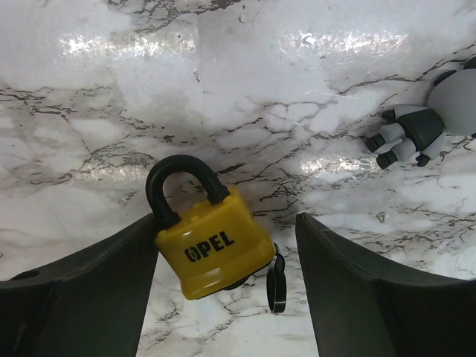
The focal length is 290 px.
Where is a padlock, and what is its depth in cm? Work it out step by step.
Location: (213, 245)
Edges: (158, 163), (239, 284)
Span in pixels = sqrt((239 - 158)^2 + (284 - 163)^2) = 146 px
Real span ≈ 6.7 cm
Distance from the camera = focal length * real span / span in pixels = 290 * 6.7 / 146 = 13.3 cm
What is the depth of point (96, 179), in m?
0.143
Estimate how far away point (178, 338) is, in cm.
18.8
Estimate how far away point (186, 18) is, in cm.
11.6
